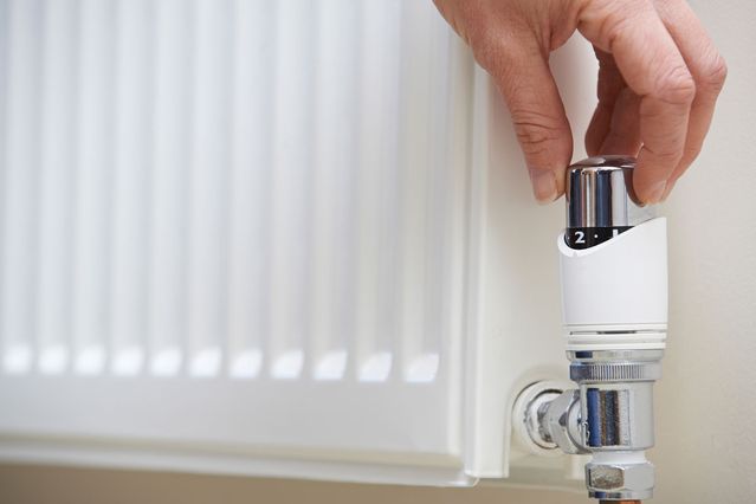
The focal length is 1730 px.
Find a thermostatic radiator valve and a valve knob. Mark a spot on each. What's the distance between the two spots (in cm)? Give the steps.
Thermostatic radiator valve: at (605, 334), depth ≈ 60.2 cm
Valve knob: at (601, 200), depth ≈ 61.0 cm
Offset in the image plane ≈ 4.7 cm
Depth offset = 61.0 − 60.2 = 0.8 cm
Distance = √(offset in the image plane² + depth offset²) = √(4.7² + 0.8²) = 4.8 cm
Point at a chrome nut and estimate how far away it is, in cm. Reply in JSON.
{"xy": [620, 480], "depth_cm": 60.1}
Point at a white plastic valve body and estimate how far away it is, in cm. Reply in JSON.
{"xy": [616, 290], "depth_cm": 59.9}
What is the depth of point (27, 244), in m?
0.799
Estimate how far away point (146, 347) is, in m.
0.757
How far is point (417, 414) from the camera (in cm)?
66.8
